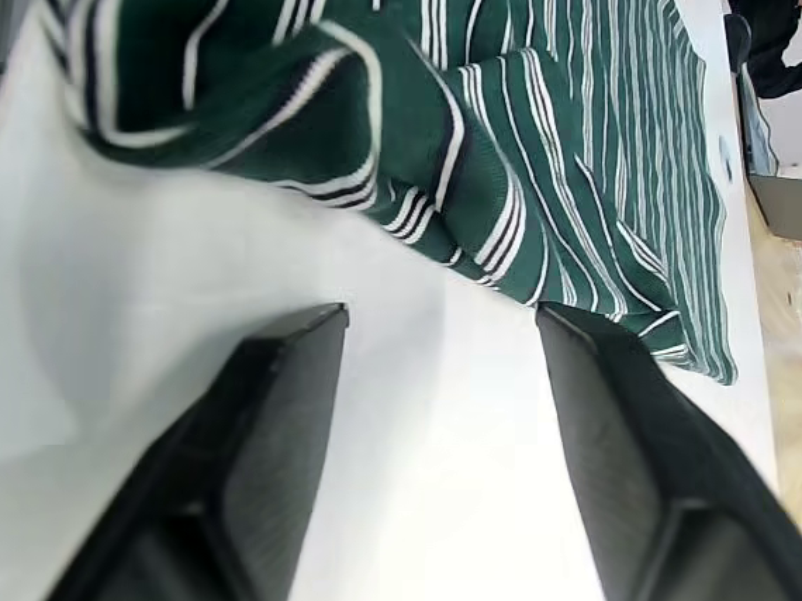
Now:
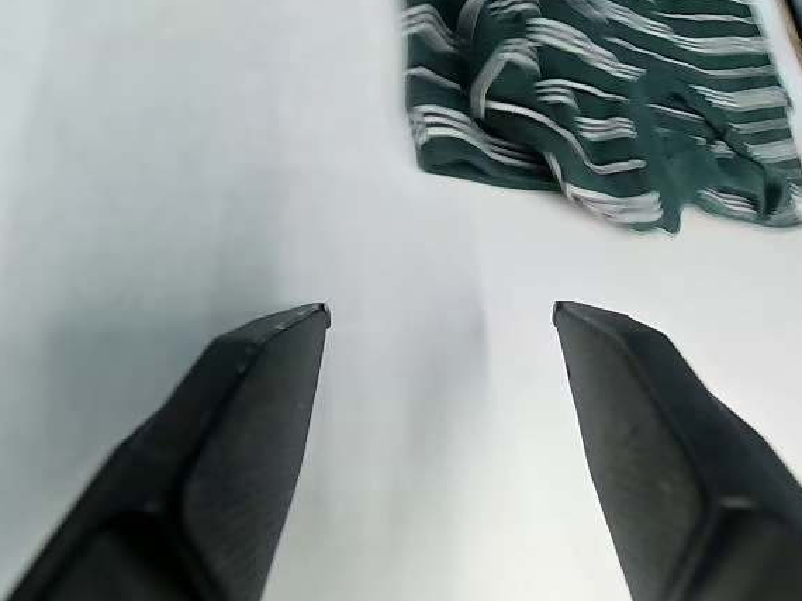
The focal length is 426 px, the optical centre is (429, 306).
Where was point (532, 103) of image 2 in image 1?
moved
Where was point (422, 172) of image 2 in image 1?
moved
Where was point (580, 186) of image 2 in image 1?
moved
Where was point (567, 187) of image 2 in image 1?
moved
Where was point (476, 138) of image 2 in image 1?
moved
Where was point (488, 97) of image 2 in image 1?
moved
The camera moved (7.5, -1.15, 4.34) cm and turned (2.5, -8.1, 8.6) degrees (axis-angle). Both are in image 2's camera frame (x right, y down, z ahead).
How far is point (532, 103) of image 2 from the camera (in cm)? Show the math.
In image 1: it moved, so can't triangulate
Estimated depth ≈ 16.2 cm
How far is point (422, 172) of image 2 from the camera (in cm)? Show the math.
In image 1: it moved, so can't triangulate
Estimated depth ≈ 15.0 cm
